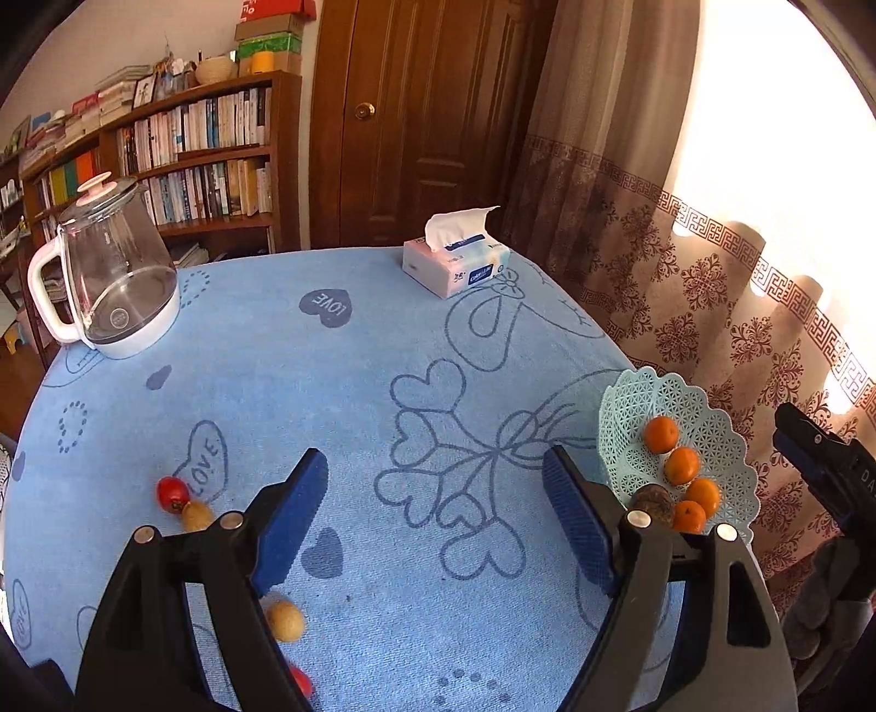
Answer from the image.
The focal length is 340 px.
How far from the camera would you say the red cherry tomato located at (171, 493) is?
Answer:
178 millimetres
how far between the bookshelf located at (223, 233) and the tissue box located at (460, 265)
Answer:
1164 millimetres
From the image, estimate how long the tissue box located at (460, 265) really is.
Answer:
149 millimetres
Camera distance of the bookshelf located at (223, 233)?
Answer:
1077 millimetres
